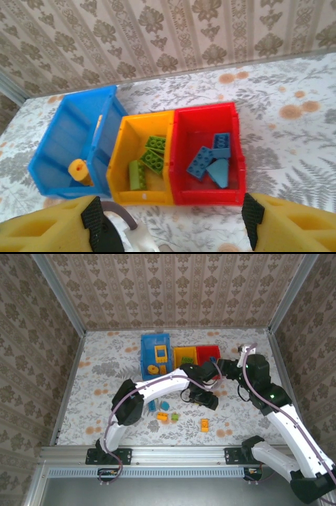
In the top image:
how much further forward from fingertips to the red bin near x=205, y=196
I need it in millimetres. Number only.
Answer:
187
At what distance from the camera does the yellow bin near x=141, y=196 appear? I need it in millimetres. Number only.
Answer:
374
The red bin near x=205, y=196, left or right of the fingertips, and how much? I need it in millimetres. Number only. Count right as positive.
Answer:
60
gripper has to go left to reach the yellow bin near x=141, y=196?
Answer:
yep
